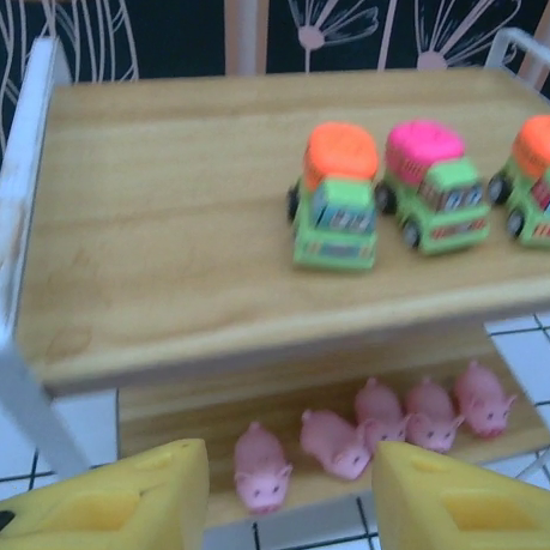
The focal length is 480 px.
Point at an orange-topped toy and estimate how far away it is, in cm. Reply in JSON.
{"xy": [331, 210], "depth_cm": 16.1}
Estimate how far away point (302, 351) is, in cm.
16.2
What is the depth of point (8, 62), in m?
0.46
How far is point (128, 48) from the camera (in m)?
0.47
